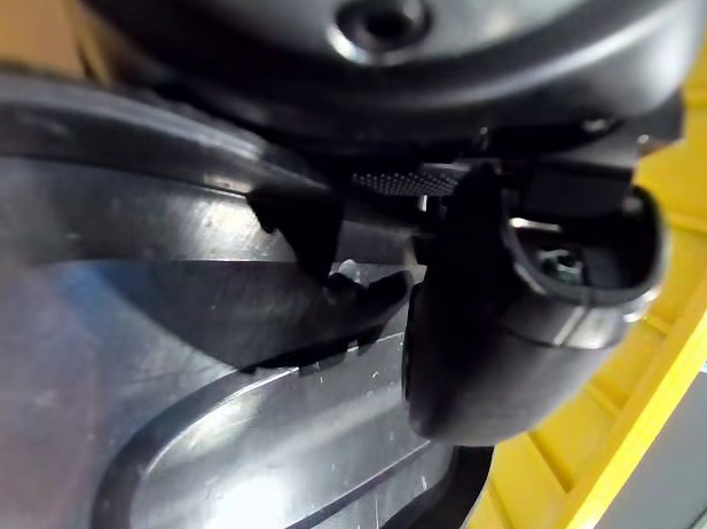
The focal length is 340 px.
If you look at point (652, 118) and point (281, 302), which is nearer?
point (652, 118)

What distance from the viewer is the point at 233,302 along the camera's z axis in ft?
0.273

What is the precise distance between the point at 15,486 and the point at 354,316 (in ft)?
0.275

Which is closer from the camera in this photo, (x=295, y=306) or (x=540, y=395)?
(x=540, y=395)

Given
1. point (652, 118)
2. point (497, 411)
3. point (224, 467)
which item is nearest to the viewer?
point (652, 118)

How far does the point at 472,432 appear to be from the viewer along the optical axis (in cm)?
7.6

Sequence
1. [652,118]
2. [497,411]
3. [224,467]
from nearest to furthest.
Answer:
[652,118], [497,411], [224,467]

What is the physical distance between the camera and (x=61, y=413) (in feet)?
0.236

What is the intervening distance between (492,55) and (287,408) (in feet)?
0.340

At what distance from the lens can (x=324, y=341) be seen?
0.336 feet

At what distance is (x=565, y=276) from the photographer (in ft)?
0.176

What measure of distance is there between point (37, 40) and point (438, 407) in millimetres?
131

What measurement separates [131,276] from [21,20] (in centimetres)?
7.6

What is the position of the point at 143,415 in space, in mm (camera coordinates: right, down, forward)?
(-50, 37, 84)

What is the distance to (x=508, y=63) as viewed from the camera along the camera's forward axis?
46 millimetres

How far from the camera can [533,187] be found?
54 mm

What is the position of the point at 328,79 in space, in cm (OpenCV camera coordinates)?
(-0.3, -2.6, 5.1)

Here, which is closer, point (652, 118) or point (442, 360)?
point (652, 118)

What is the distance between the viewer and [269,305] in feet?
0.291

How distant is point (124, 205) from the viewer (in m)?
0.063

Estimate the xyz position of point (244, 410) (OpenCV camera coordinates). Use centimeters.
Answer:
(-3.2, 4.3, 10.0)

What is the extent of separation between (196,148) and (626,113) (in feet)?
0.216
